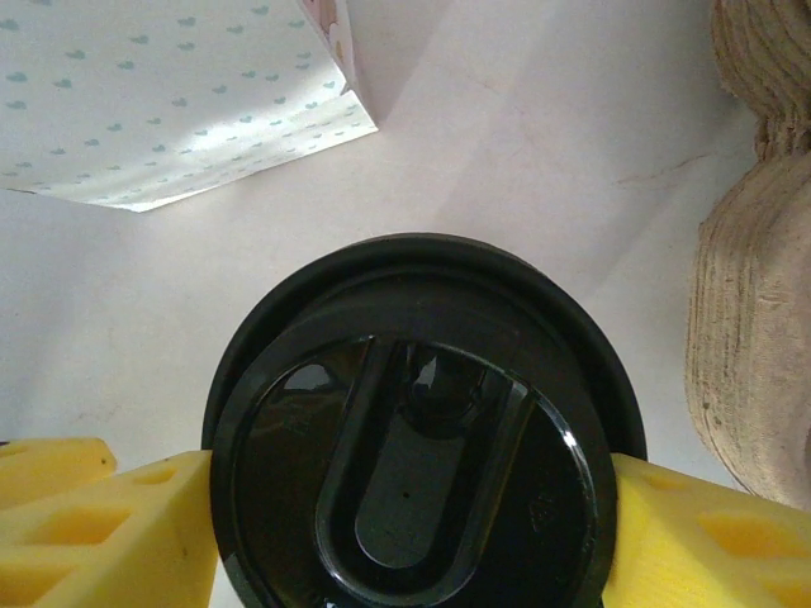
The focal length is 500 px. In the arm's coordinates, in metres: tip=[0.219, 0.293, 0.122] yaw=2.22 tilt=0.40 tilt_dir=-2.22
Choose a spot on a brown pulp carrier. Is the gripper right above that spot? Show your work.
Brown pulp carrier: at (760, 317)
Spot straight below the gripper: (410, 481)
Offset right in the picture ≈ 0.078 m
Offset up in the picture ≈ 0.029 m
Picture right, in the arm's axes = (cos(yaw), sin(yaw)) = (cos(2.22), sin(2.22)) = (-0.605, 0.797)
Picture up, in the arm's axes = (-sin(yaw), cos(yaw)) = (-0.797, -0.605)
Move = offset right × picture right + offset up × picture up = 0.078 × (-0.605, 0.797) + 0.029 × (-0.797, -0.605) = (-0.070, 0.045) m
Target = tip + move = (0.219, 0.293) + (-0.070, 0.045) = (0.149, 0.338) m
Length of the move = √((-0.070)² + 0.045²) = 0.083 m
Lined up (within 0.02 m)? 0.083 ≥ 0.02, so no
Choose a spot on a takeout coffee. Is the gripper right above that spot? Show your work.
Takeout coffee: at (412, 469)
Spot straight below the gripper: (410, 481)
Offset right in the picture ≈ 0.002 m
Offset up in the picture ≈ 0.007 m
Picture right, in the arm's axes = (cos(yaw), sin(yaw)) = (cos(2.22), sin(2.22)) = (-0.605, 0.797)
Picture up, in the arm's axes = (-sin(yaw), cos(yaw)) = (-0.797, -0.605)
Move = offset right × picture right + offset up × picture up = 0.002 × (-0.605, 0.797) + 0.007 × (-0.797, -0.605) = (-0.007, -0.003) m
Target = tip + move = (0.219, 0.293) + (-0.007, -0.003) = (0.212, 0.290) m
Length of the move = √((-0.007)² + (-0.003)²) = 0.008 m
Lined up (within 0.02 m)? 0.008 < 0.02, so yes
